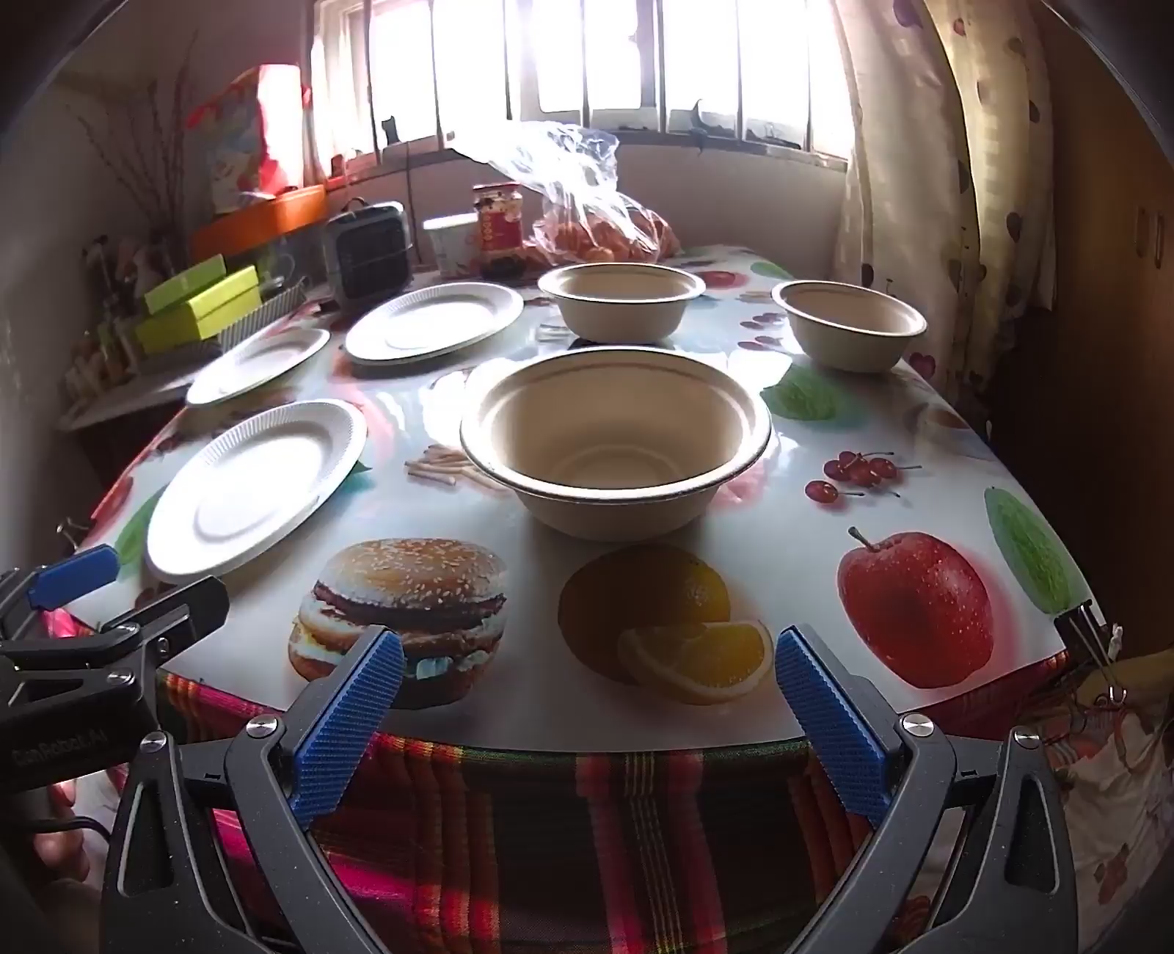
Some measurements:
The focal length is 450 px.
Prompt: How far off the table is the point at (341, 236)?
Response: 10.7 cm

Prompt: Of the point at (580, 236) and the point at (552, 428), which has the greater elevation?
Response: The point at (580, 236)

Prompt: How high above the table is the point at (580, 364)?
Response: 3.8 cm

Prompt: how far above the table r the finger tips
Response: 2.8 cm

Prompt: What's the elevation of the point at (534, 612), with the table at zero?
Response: 0.0 cm

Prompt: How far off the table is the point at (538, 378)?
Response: 3.7 cm

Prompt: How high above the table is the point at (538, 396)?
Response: 3.0 cm

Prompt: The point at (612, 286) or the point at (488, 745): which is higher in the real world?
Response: The point at (612, 286)

